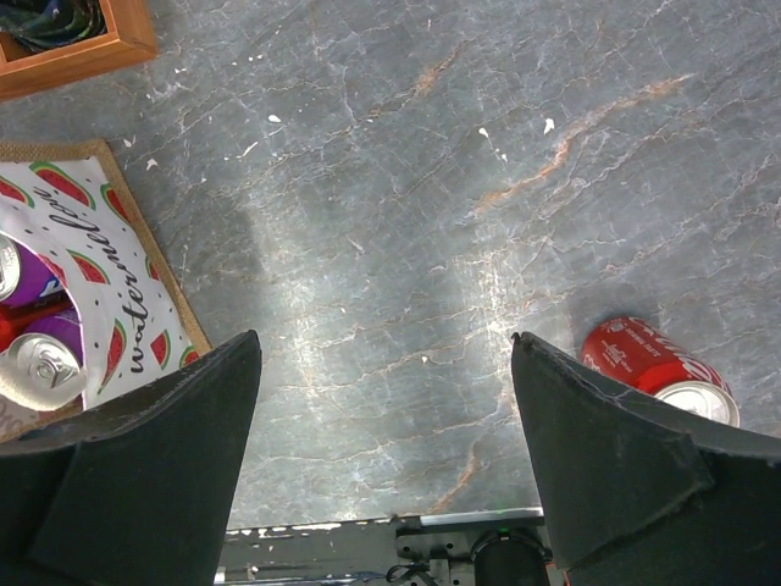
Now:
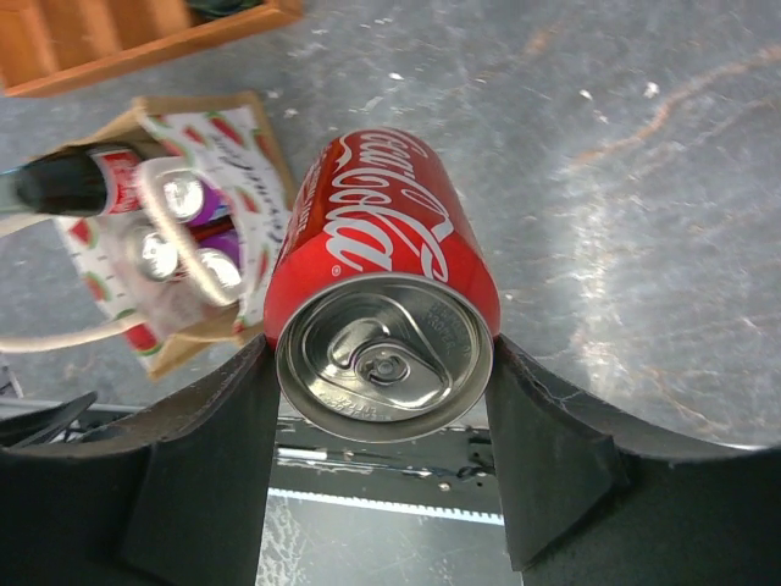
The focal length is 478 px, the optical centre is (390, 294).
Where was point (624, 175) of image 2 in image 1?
[532, 215]
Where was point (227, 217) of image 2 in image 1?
[63, 292]
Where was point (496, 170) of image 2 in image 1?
[396, 217]
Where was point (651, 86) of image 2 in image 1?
[547, 122]
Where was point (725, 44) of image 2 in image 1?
[612, 80]
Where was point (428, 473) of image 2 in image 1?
[352, 579]
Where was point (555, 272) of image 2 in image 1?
[473, 327]
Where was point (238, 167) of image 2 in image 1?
[77, 228]
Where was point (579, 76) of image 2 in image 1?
[474, 113]
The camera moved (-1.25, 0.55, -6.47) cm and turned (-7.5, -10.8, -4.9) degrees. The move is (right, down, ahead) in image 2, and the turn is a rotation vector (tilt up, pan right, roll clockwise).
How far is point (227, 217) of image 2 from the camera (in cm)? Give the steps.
Match in image 1: (63, 292)
Lens distortion: small
Without the rotation = (63, 292) rotated by (7.5, 10.8, 4.9) degrees = (182, 210)
Shift in x = 182 - 227 = -45 px
Pixels from centre = 182 - 390 = -208 px
Depth = (focal length * move right - pixels from centre * move ahead) / shift = (478 * (-1.25) - (-208) * (-6.47)) / (-45) = (-597.5 - 1345.76) / (-45) = -1943.26 / (-45) = 43.2 cm
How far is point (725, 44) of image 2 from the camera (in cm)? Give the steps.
Match in image 1: (612, 80)
Lens distortion: small
Without the rotation = (612, 80) rotated by (7.5, 10.8, 4.9) degrees = (782, -5)
Shift in x = 782 - 725 = 57 px
Pixels from centre = 782 - 390 = 392 px
Depth = (focal length * move right - pixels from centre * move ahead) / shift = (478 * (-1.25) - 392 * (-6.47)) / 57 = (-597.5 - (-2536.24)) / 57 = 1938.74 / 57 = 34.0 cm
